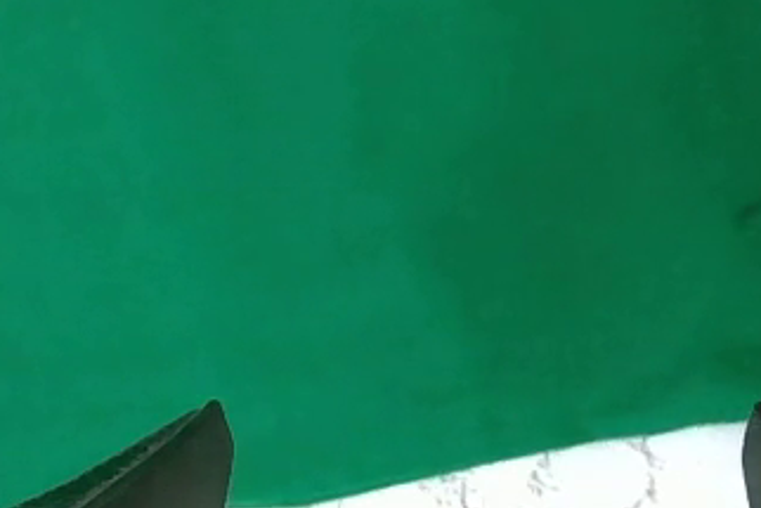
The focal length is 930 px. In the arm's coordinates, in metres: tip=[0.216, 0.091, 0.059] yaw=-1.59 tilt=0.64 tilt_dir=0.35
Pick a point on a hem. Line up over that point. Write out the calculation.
Hem: pixel (523, 454)
Spot straight below the gripper: (541, 343)
Error right in the image ≈ -0.004 m
Error up in the image ≈ -0.027 m
Image right, in the arm's axes = (cos(yaw), sin(yaw)) = (cos(-1.59), sin(-1.59)) = (-0.019, -1.000)
Image up, in the arm's axes = (-sin(yaw), cos(yaw)) = (1.000, -0.019)
Move = error right * image right + error up * image up = -0.004 * (-0.019, -1.000) + (-0.027) * (1.000, -0.019) = (-0.027, 0.005) m
New position = tip + move = (0.216, 0.091) + (-0.027, 0.005) = (0.189, 0.096) m
Distance to move = sqrt((-0.027)^2 + 0.005^2) = 0.027 m
Lined up to begin with (within 0.02 m)? 0.027 >= 0.02, so no
